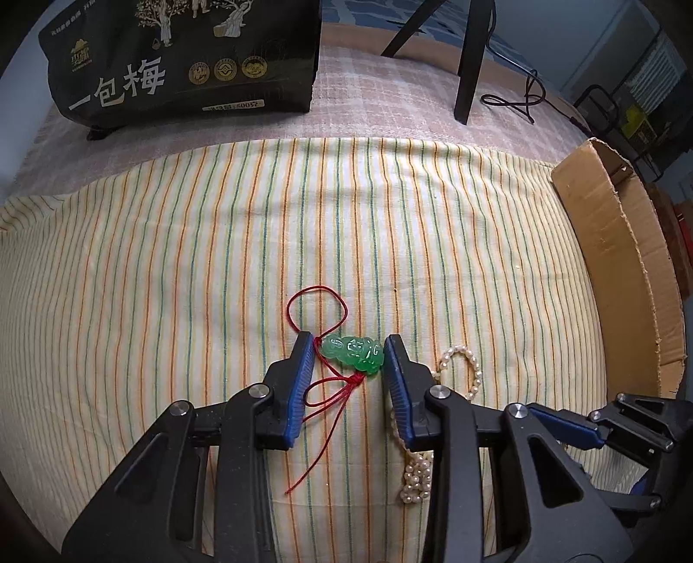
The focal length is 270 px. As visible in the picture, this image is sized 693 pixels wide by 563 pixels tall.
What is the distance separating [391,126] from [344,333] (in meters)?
0.151

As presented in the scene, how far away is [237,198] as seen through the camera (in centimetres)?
13.4

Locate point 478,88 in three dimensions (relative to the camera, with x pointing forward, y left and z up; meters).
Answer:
(0.237, -0.160, 0.223)

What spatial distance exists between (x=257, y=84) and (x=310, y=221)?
0.348ft

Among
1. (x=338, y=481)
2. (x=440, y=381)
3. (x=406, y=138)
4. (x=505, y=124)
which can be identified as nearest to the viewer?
(x=338, y=481)

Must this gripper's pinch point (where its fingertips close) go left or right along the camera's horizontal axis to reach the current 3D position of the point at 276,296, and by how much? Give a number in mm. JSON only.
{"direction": "left", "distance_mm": 32}

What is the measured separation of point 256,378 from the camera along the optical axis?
108mm

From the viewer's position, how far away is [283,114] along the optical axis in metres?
0.166

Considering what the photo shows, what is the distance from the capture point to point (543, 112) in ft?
0.852

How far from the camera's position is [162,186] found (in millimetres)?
130

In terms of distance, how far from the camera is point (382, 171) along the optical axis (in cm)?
15.3

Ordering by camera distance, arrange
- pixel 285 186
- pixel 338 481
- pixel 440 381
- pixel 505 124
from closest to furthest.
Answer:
pixel 338 481 < pixel 440 381 < pixel 285 186 < pixel 505 124

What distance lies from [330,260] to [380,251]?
27 mm

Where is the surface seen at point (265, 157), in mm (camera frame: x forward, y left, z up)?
(145, 49, 70)

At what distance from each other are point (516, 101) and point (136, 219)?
423 millimetres

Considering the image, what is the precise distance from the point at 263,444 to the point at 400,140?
7.15 inches

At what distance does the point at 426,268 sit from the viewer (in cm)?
13.8

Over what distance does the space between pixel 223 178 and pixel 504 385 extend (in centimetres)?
20.0

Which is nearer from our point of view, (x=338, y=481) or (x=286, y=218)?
(x=338, y=481)

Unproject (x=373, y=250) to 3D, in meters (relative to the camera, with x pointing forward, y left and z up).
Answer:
(0.136, -0.014, 0.011)

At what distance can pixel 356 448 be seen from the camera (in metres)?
0.104

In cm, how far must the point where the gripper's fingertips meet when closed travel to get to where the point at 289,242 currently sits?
5.7

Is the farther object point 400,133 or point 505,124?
point 505,124

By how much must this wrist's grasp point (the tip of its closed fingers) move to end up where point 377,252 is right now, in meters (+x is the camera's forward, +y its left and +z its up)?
(0.006, -0.016, 0.045)

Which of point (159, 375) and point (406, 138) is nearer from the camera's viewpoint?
point (159, 375)

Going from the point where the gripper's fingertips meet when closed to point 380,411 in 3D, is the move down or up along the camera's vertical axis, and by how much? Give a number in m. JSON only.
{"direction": "down", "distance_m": 0.029}

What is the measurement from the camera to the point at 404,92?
0.655ft
